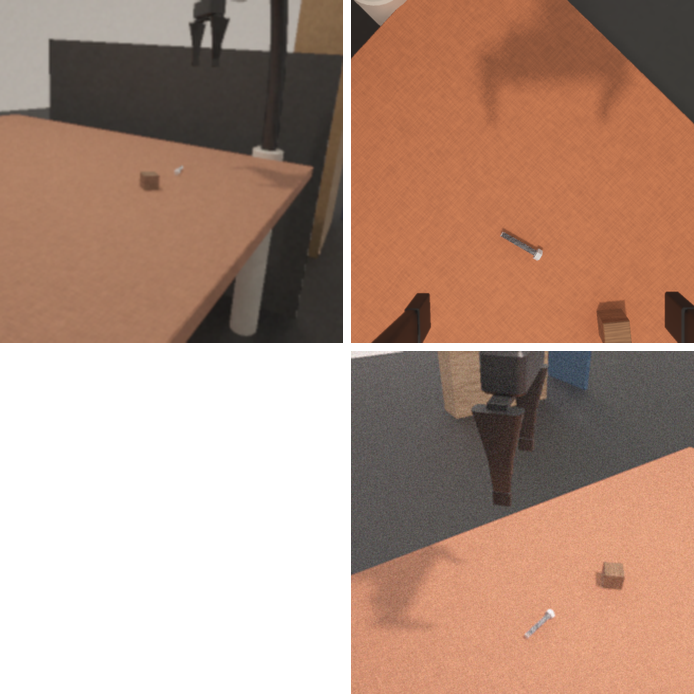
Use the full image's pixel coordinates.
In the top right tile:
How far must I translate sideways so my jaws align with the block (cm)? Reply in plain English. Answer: 9.7 centimetres right or so.
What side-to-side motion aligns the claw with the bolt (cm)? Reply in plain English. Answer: My estimate is 1.0 centimetres left.
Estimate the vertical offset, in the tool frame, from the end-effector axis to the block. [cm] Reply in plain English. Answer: About 12.9 centimetres down.
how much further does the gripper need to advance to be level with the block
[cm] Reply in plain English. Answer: 21.6 centimetres ahead.
